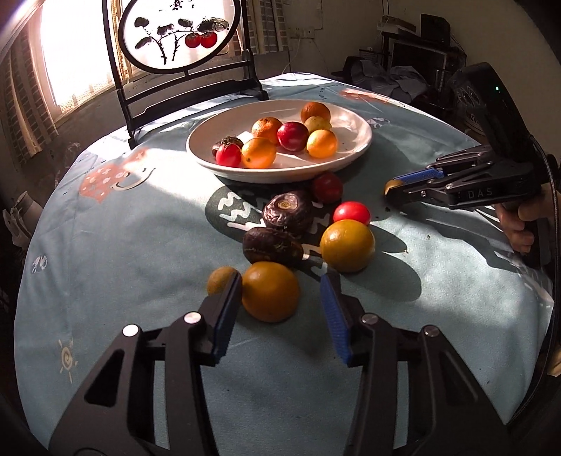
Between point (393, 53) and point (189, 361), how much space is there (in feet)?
5.948

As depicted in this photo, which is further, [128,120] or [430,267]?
[128,120]

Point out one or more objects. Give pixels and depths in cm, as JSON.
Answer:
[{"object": "white plate", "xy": [351, 140], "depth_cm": 27.9}, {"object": "orange", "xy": [270, 290], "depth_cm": 12.1}, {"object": "red tomato", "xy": [352, 212], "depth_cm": 16.7}, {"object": "counter", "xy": [122, 246], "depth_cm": 18.4}, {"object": "small brownish fruit", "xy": [218, 279], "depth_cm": 13.4}]

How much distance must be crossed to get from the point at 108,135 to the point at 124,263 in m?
0.617

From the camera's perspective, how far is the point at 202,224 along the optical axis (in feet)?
0.651

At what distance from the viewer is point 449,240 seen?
16.2 centimetres

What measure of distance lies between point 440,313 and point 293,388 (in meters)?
0.118

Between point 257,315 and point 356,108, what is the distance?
418 millimetres

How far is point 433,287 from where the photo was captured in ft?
0.439

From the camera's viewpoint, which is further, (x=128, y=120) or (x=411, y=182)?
(x=128, y=120)

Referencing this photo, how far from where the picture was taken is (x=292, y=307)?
12.6 centimetres

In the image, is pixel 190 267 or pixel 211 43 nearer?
pixel 190 267

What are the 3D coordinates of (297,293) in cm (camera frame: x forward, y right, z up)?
(13.0, 1.1, -4.5)

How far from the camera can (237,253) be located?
0.574ft

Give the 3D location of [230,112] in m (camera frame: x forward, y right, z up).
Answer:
(0.341, -0.089, 0.195)

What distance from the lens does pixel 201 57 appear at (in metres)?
0.384

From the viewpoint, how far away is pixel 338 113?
32.3 cm

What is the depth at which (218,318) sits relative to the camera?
0.264 feet
